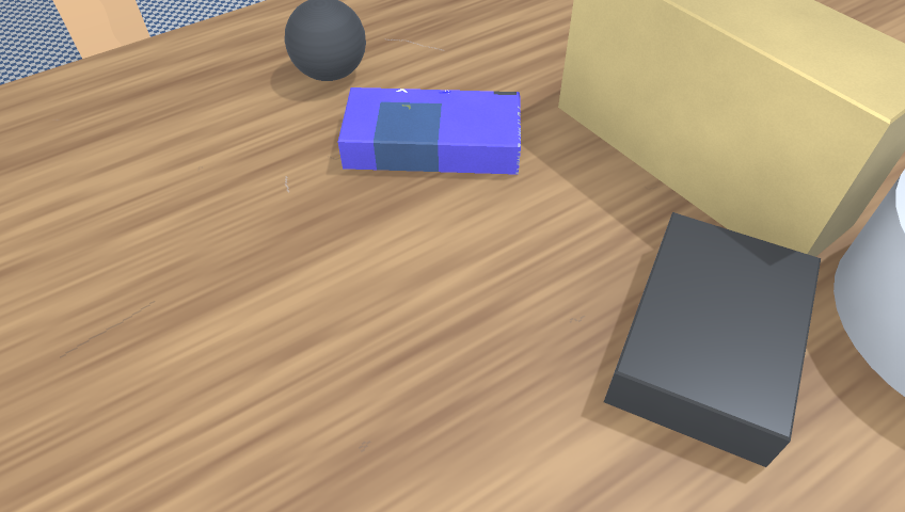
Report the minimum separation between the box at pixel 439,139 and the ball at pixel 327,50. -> 0.018 m
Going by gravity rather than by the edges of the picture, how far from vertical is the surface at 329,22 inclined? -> 54°
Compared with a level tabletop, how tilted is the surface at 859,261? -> 90°
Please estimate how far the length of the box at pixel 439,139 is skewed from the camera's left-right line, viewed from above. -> 3°
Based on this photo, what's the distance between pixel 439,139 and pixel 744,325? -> 0.144 m
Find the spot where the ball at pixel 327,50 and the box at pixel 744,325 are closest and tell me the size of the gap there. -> 0.170 m
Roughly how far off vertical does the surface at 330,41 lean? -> 30°
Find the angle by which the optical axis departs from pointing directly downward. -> 39°
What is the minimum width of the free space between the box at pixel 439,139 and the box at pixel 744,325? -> 0.070 m
